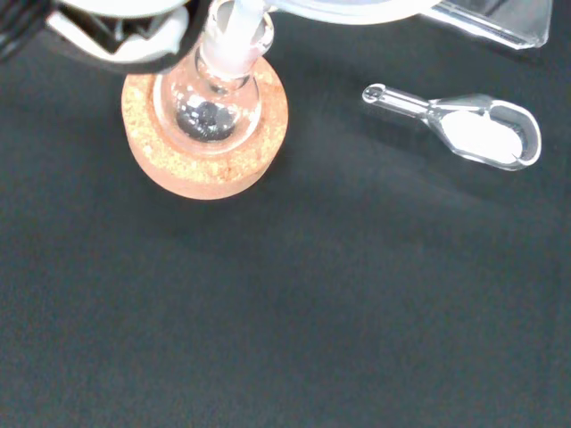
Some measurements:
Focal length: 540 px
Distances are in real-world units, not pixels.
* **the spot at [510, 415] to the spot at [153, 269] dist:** 7.9 inches
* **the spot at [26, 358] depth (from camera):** 9.6 inches
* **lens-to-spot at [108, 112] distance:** 10.9 inches
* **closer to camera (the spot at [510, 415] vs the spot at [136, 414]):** the spot at [136, 414]
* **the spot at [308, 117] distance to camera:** 11.9 inches
